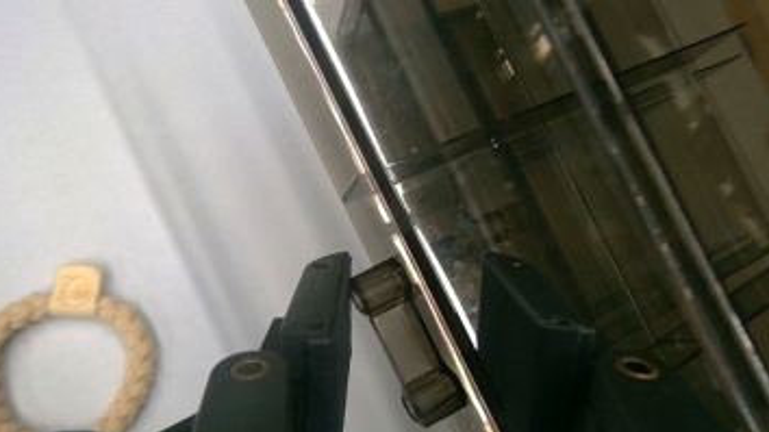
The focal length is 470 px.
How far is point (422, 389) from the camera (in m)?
0.095
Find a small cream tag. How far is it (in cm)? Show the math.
Position in the image: (79, 278)
Edge pixels: (74, 265), (74, 315)
Size in the image = 315 - 265 = 50 px
Physical size ~ 1.7 cm
Depth = focal length * physical size / size in the image = 470 * 1.7 / 50 = 16.0 cm
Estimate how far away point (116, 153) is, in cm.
17.5
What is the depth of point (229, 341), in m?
0.172
